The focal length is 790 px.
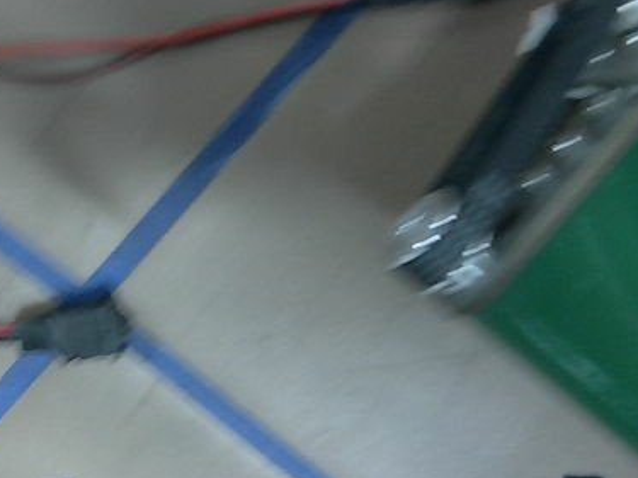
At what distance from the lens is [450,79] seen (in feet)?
0.936

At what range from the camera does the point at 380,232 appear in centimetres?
29.3

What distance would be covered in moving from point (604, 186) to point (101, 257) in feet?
0.547

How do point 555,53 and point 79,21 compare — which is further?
point 79,21

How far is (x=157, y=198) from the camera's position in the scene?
27.7 centimetres

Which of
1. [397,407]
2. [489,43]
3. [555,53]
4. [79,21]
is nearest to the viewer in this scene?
[555,53]

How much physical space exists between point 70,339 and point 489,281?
0.466ft

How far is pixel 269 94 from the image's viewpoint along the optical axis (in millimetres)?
276

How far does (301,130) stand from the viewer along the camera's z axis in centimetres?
28.0

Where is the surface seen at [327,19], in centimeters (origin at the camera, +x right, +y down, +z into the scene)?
(0.3, -7.6, 27.3)

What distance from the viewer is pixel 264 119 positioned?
277mm

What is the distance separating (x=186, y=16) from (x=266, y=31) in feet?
0.092

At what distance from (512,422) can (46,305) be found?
0.185m

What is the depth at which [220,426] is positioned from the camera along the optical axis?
300 millimetres

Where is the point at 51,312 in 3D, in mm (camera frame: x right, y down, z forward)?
(-94, 26, 272)

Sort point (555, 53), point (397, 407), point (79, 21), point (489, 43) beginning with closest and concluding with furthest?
point (555, 53)
point (79, 21)
point (489, 43)
point (397, 407)

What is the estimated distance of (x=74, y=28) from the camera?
0.259m

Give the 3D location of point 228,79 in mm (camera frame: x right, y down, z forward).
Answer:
(-31, -56, 272)

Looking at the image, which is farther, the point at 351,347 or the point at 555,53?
the point at 351,347

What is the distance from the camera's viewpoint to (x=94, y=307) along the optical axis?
270mm

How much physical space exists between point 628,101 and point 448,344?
0.119 metres

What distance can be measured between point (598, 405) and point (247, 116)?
0.145 m
